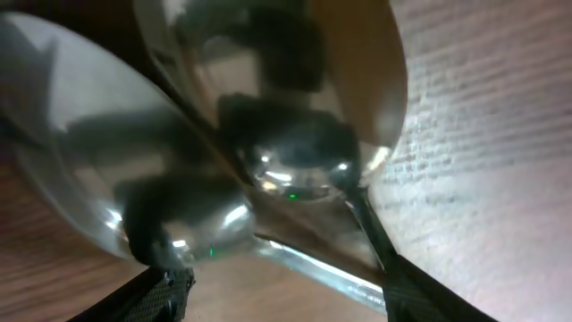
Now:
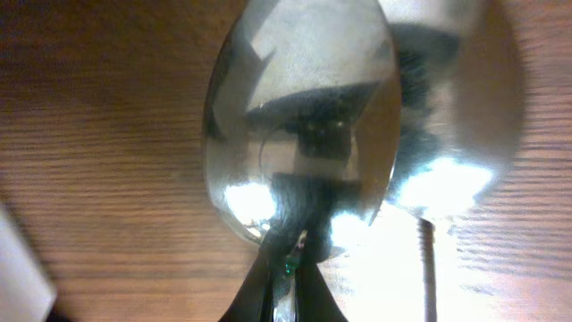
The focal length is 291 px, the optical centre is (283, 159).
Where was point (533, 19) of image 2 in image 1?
out of view
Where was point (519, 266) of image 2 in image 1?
[489, 158]
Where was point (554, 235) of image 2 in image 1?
[520, 105]
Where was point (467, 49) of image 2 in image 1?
out of view
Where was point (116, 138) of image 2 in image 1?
out of view
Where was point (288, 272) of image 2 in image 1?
on the gripper
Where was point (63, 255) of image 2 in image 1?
out of view
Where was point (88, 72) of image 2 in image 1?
out of view
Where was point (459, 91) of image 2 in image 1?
out of view
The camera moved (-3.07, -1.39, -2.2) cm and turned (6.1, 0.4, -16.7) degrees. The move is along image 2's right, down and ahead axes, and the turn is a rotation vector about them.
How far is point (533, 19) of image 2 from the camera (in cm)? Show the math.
In image 1: out of view, so can't triangulate
Depth by eye: about 6.7 cm
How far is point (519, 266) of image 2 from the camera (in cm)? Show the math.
In image 1: (489, 158)
Lens distortion: small
Without the rotation = (489, 158) rotated by (-6.1, -0.4, 16.7) degrees = (476, 248)
Shift in x = 476 - 519 = -43 px
Pixels from centre = 476 - 283 = 193 px
Depth = (focal length * move right - pixels from centre * move ahead) / shift = (291 * (-3.07) - 193 * (-2.2)) / (-43) = (-893.37 - (-424.6)) / (-43) = -468.77 / (-43) = 10.9 cm
